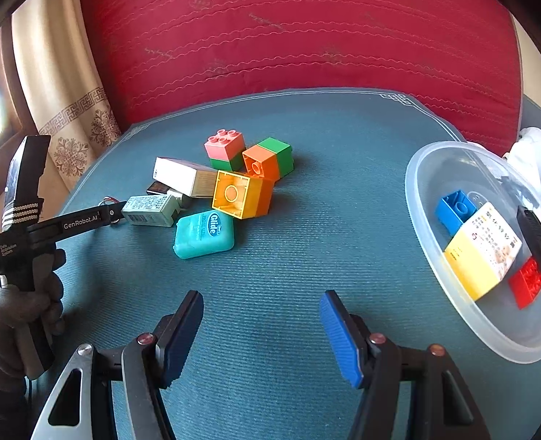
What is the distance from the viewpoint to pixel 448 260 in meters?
0.12

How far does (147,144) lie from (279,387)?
464 millimetres

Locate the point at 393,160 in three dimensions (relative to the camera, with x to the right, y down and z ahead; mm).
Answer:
(144, -71, 228)

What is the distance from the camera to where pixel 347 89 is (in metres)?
0.45

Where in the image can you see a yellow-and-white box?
(483, 253)

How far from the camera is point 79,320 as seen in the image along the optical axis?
0.461ft

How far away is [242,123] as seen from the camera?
359 millimetres

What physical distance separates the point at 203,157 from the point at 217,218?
0.492ft

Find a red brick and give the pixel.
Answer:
(528, 280)

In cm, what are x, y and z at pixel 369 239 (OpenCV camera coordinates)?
(7.7, 1.4, 16.2)

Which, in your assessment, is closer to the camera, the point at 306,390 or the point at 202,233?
the point at 306,390

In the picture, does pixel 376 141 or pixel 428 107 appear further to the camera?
pixel 428 107

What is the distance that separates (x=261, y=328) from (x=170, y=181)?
158mm

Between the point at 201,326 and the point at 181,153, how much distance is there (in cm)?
27.1

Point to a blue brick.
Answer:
(453, 208)

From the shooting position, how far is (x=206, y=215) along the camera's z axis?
18.4 cm

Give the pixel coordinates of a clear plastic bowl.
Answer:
(425, 206)

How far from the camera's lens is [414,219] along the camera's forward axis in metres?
0.13

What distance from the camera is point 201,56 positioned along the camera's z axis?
475 millimetres

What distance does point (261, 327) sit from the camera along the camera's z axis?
130 millimetres

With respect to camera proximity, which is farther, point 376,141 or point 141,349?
point 376,141
